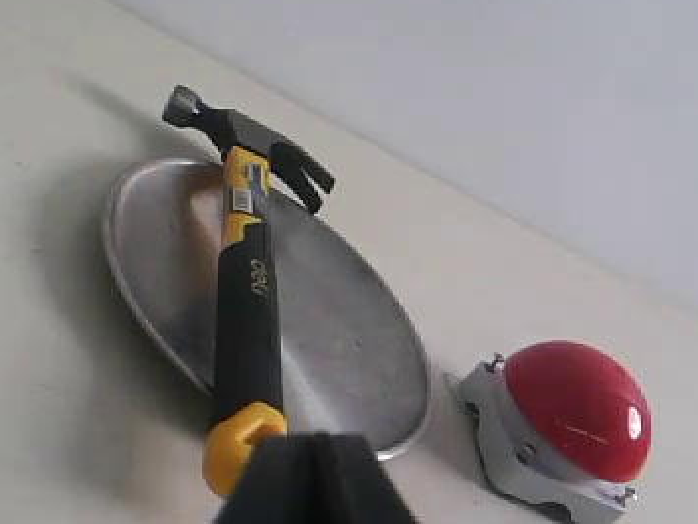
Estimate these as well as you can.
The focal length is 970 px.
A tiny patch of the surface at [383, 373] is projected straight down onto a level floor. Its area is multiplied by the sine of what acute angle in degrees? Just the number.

73

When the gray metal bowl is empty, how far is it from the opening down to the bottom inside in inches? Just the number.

0.6

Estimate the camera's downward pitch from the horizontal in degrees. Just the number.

27

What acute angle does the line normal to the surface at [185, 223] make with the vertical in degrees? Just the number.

8

